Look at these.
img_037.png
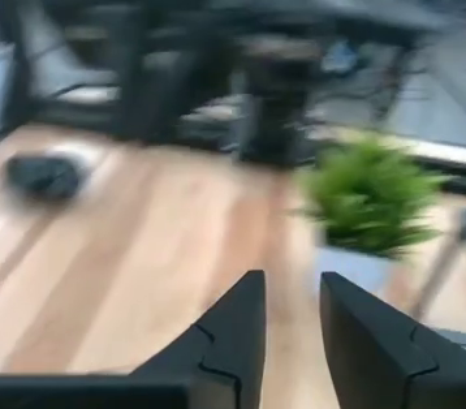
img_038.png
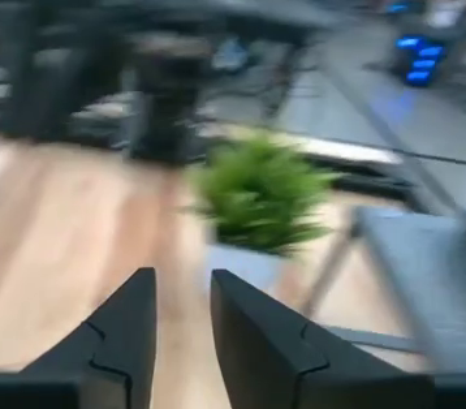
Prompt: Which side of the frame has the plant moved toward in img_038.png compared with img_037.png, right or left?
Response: left

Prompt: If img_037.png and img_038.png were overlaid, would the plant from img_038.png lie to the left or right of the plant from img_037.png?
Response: left

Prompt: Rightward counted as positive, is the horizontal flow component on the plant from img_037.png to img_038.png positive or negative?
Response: negative

